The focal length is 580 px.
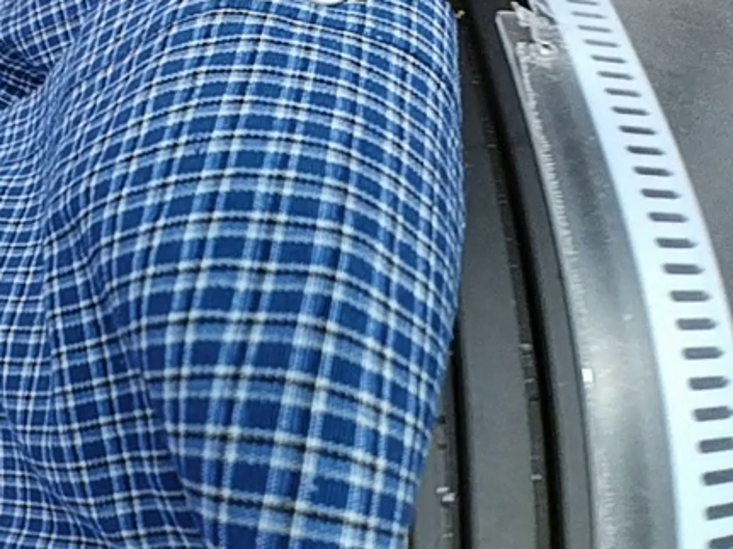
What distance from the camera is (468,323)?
187mm

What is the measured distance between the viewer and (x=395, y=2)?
10.8 cm

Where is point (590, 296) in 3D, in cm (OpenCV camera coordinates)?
(7.7, 0.6, 19.1)

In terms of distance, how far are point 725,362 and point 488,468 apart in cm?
9.9

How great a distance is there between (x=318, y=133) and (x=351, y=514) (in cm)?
5.9

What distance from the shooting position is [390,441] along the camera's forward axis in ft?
0.262

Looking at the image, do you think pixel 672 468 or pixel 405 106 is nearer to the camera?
pixel 405 106

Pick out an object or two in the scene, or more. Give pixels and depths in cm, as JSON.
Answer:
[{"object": "white perforated strip", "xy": [681, 347], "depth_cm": 18.5}, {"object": "cloth", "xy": [153, 340], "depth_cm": 8.5}]

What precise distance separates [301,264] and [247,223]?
0.011 meters

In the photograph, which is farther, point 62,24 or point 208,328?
point 62,24

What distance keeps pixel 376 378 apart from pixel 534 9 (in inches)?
9.56

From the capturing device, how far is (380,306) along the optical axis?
3.42 inches

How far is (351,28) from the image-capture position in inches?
4.04

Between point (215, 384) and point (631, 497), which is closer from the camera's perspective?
point (215, 384)

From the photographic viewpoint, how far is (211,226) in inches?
3.43

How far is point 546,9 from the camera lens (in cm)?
26.0

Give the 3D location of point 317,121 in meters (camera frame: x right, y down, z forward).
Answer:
(-0.008, -0.025, 0.094)

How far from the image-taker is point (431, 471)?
166 millimetres
